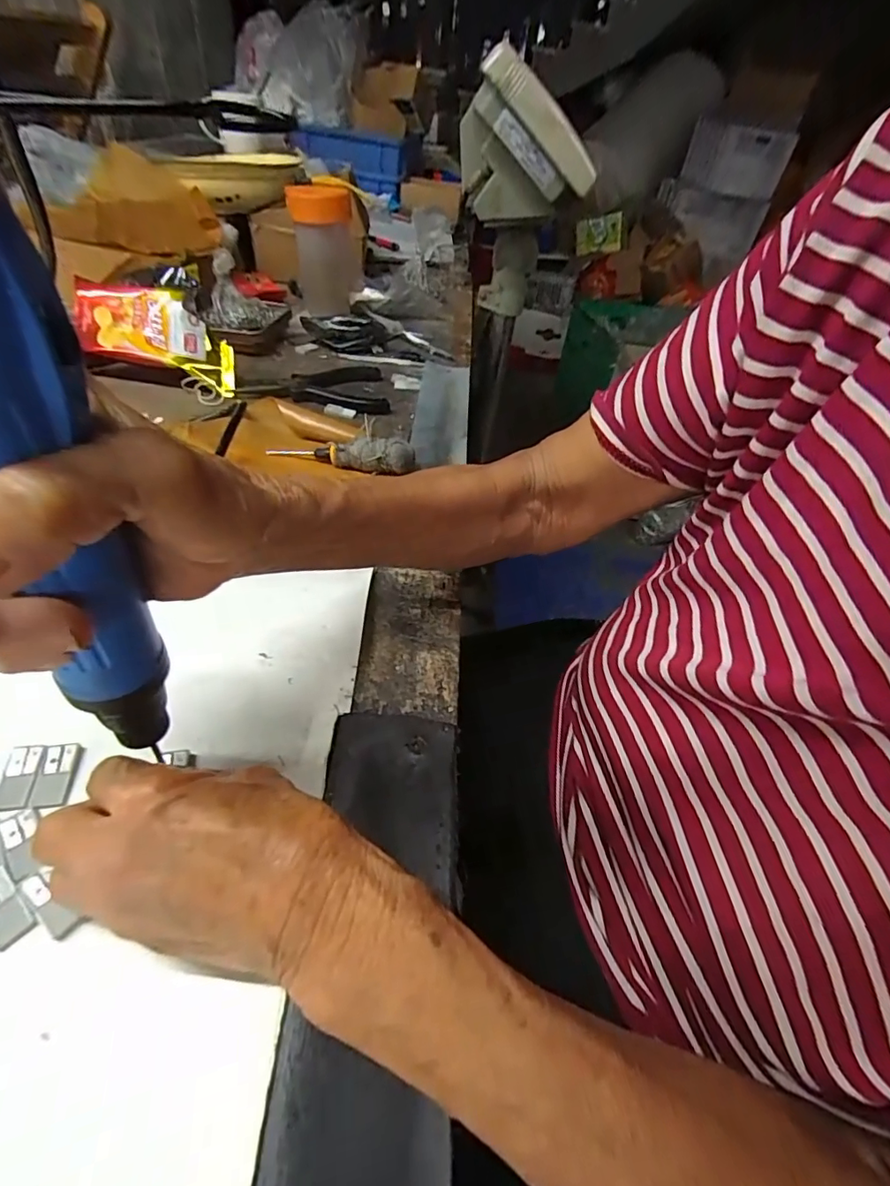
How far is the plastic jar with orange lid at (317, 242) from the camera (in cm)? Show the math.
Endpoints: (316, 183), (330, 317)
Physical span: about 16.1 cm
Span in pixels = sqrt((330 - 316)^2 + (317 - 183)^2) = 135 px
Focal length: about 510 px
Distance from the camera = focal length * physical span / span in pixels = 510 * 16.1 / 135 = 60.8 cm
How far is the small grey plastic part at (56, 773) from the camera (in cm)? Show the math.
Endpoints: (66, 744), (45, 808)
Physical span: about 3.0 cm
Span in pixels = sqrt((66 - 45)^2 + (808 - 744)^2) = 67 px
Distance from the camera = focal length * physical span / span in pixels = 510 * 3.0 / 67 = 22.8 cm
